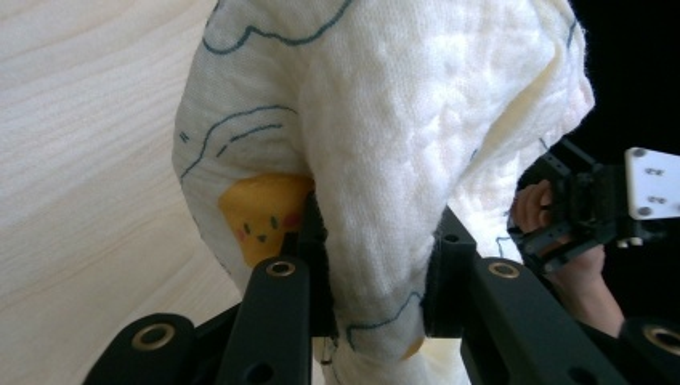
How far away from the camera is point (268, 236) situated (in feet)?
0.31

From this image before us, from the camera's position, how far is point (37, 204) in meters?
0.15

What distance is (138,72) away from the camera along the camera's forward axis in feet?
0.63

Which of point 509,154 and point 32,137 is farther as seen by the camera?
point 32,137

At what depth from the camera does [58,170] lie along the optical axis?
0.519 feet

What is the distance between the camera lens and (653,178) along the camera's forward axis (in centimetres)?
25.4

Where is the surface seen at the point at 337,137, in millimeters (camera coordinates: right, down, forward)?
(-1, -11, 68)

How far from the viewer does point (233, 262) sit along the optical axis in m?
0.11

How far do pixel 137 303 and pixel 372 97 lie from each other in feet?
0.52

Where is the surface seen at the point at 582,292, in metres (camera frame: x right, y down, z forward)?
(0.236, 0.097, 0.336)

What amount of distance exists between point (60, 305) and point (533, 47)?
0.19m

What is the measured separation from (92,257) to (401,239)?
154 mm

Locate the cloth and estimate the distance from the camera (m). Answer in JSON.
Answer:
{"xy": [385, 135], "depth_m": 0.066}

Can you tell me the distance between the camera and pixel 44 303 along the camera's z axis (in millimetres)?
144

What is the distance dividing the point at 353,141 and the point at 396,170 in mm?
10

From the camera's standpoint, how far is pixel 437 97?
0.222 feet

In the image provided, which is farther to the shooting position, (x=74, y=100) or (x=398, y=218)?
(x=74, y=100)

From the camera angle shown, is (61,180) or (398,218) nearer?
(398,218)
